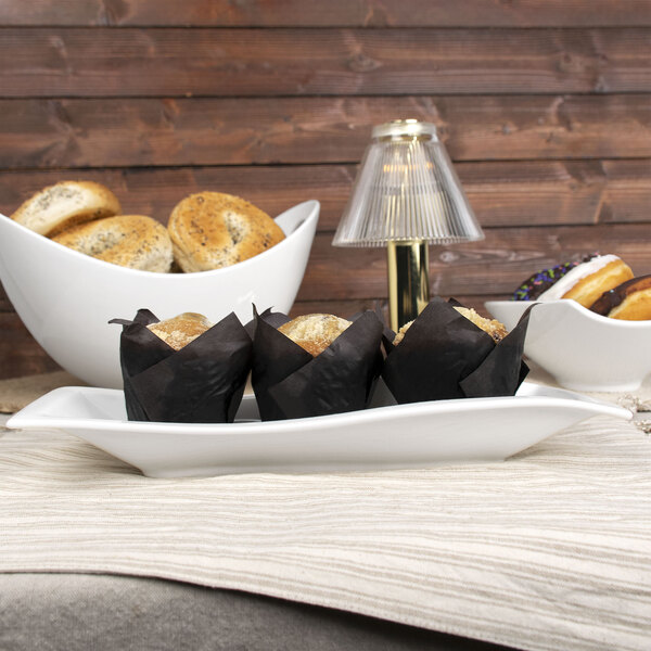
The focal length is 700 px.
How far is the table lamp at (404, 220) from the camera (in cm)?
101.7
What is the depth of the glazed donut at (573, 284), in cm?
88.8
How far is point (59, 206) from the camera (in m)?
0.88
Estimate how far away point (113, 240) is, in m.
0.85
